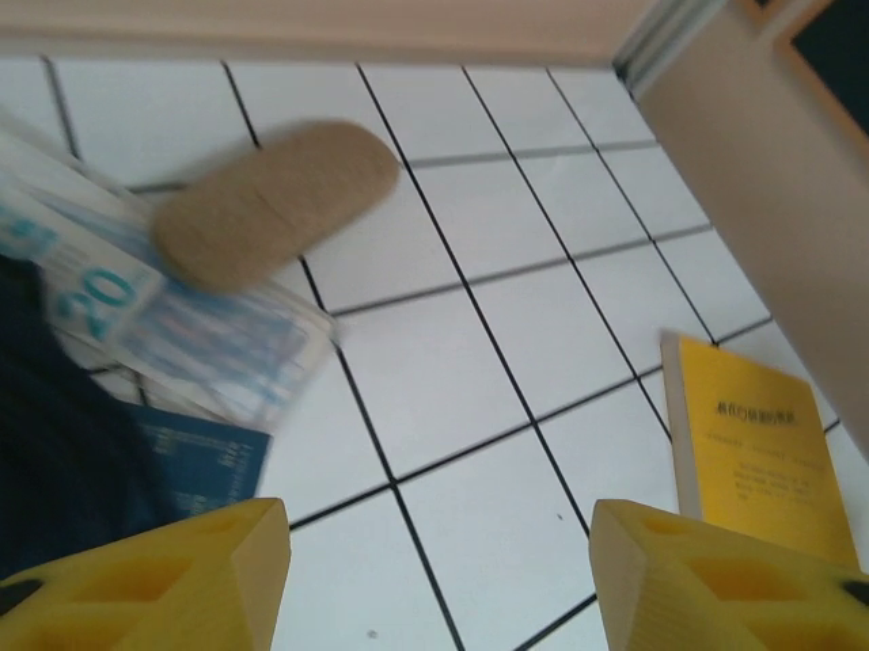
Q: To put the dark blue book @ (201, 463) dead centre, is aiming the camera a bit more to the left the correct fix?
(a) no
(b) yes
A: b
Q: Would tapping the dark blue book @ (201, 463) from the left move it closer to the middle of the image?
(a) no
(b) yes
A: b
